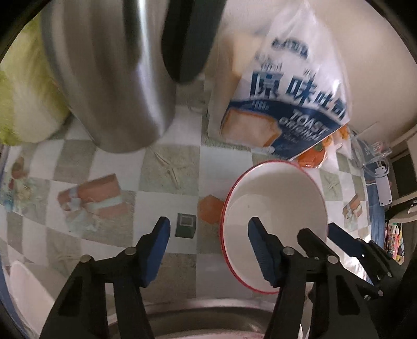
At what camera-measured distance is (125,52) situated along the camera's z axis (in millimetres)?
69

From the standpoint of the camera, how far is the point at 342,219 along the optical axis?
207mm

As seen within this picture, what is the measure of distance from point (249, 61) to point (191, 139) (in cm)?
12.1

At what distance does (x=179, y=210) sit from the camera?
0.534ft

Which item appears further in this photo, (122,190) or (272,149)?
(272,149)

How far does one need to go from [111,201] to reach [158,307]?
11.9 centimetres

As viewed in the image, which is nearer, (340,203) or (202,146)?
(202,146)

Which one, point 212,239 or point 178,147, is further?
point 178,147

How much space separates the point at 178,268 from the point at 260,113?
6.69 inches

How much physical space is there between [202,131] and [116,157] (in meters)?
0.11

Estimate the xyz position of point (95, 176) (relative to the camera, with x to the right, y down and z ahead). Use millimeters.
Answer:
(-131, -3, 154)

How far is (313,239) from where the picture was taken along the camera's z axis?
104 millimetres

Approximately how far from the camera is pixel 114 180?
0.16 metres

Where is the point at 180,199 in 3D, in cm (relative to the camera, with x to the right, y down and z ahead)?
(-2.9, 2.2, 16.6)

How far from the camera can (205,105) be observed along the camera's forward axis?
21.3 centimetres

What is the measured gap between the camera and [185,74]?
0.06m

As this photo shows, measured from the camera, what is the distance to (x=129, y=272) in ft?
0.20
